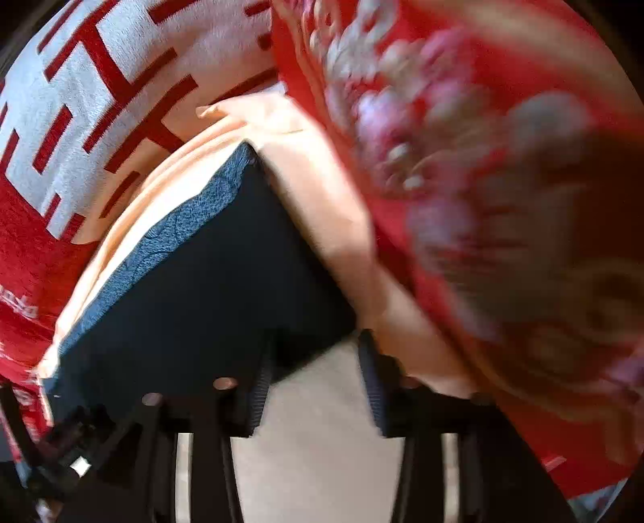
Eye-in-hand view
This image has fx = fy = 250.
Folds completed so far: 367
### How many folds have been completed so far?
367 folds

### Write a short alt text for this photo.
A black gripper reaches toward a black item with a blue patterned edge, surrounded by colourful fabrics.

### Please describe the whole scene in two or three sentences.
A black two-jawed gripper is at the bottom of the view, close to a dark item with a blue textured strip along one edge. Around it are a peach-coloured cloth, a red and white patterned fabric on the left, and a blurry red floral fabric on the right.

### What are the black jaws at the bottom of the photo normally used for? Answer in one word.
Gripping

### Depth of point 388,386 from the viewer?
Looks like 0.080 m.

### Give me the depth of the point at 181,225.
Estimated at 0.182 m.

